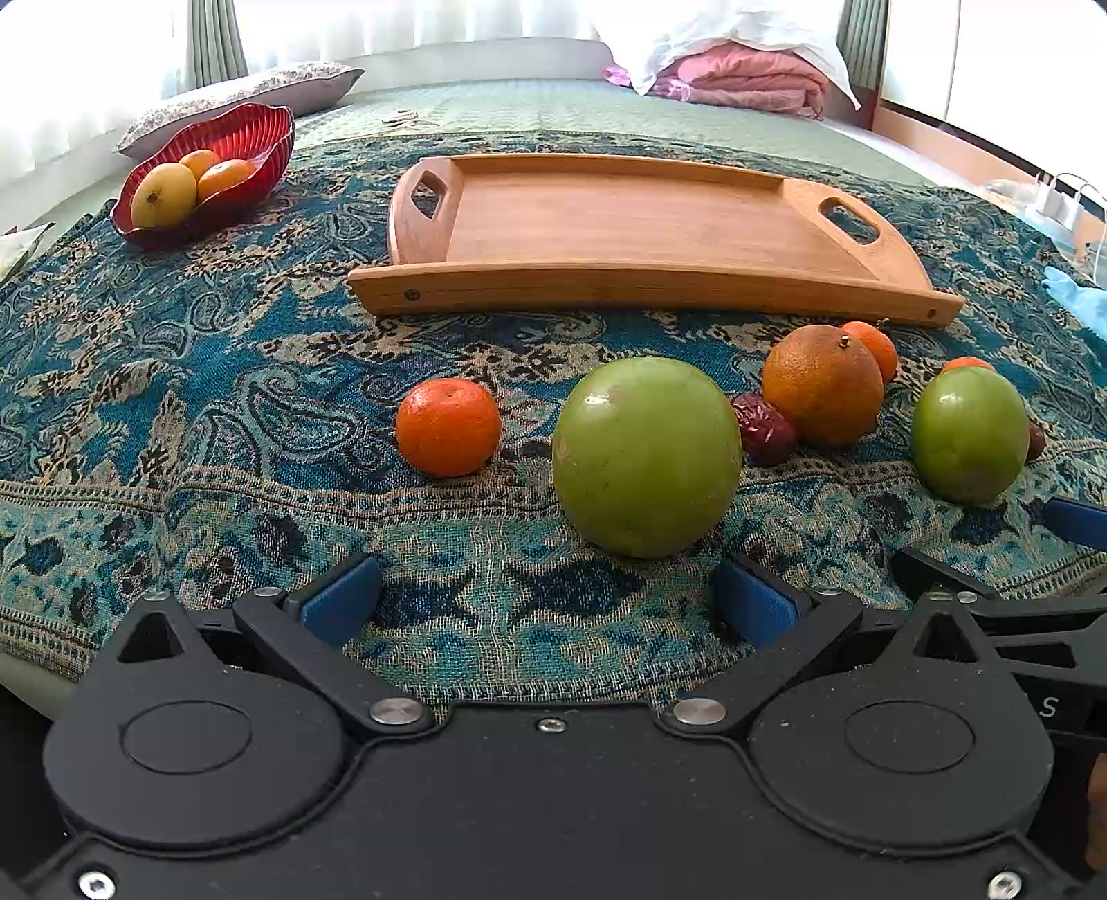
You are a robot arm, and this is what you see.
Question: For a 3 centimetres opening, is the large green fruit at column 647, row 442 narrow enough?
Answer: No

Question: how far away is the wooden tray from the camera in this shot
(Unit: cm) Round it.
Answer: 32 centimetres

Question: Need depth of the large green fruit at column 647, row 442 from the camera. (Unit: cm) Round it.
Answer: 13 centimetres

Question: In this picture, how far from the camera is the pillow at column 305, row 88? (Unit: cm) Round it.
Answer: 100 centimetres

